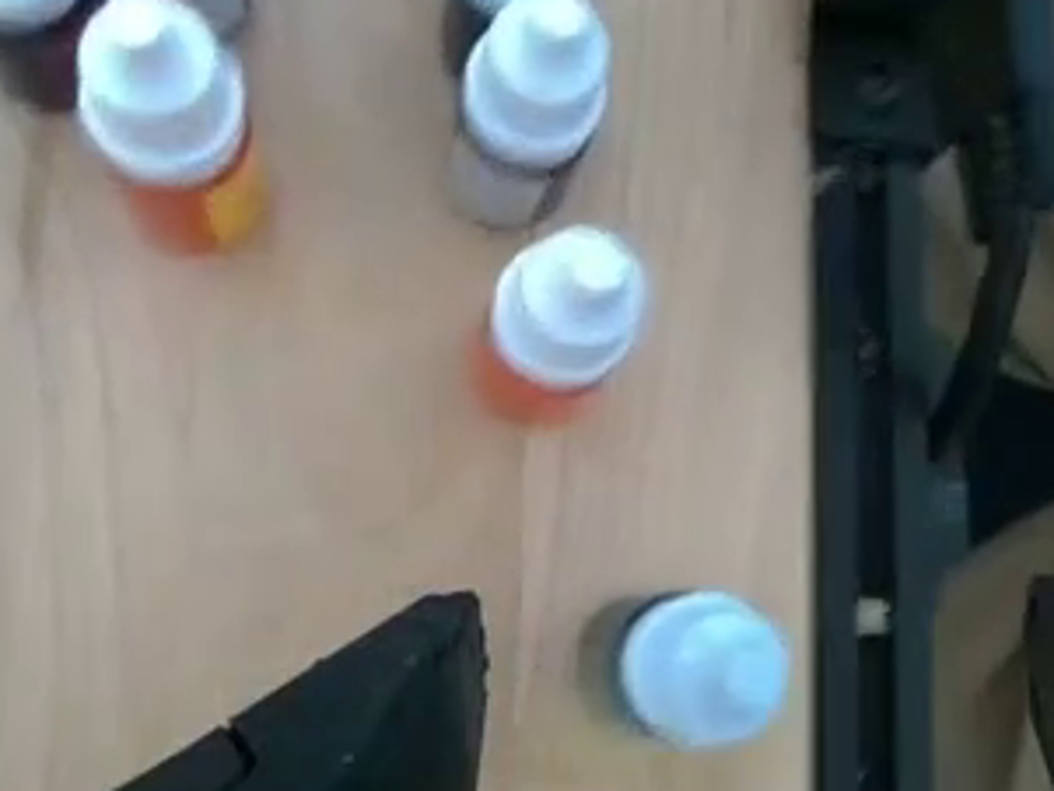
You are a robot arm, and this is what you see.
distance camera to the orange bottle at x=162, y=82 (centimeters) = 12.0
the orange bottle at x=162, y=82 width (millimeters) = 18
